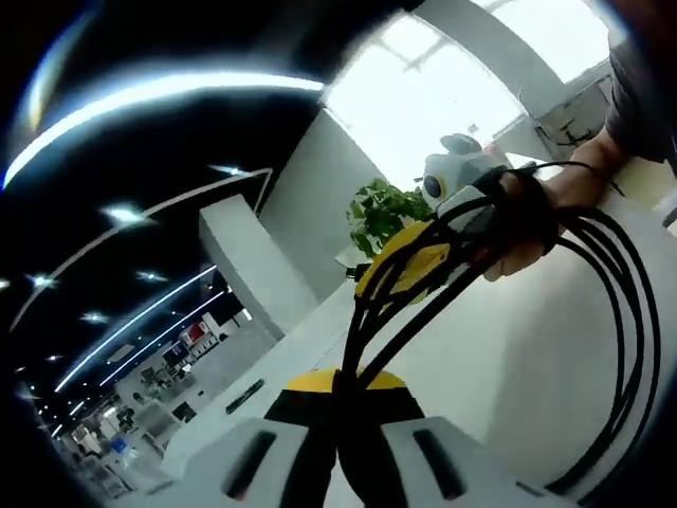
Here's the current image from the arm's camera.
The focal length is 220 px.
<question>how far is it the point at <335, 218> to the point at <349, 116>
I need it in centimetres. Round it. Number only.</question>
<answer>142</answer>
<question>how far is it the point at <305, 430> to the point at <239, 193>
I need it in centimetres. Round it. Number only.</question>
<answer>385</answer>
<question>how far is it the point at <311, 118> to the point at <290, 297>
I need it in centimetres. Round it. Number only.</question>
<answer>245</answer>
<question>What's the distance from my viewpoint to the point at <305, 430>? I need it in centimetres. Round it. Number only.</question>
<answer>5</answer>
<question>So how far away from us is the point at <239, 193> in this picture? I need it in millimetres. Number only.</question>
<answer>3286</answer>
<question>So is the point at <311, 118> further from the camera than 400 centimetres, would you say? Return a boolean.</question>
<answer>false</answer>
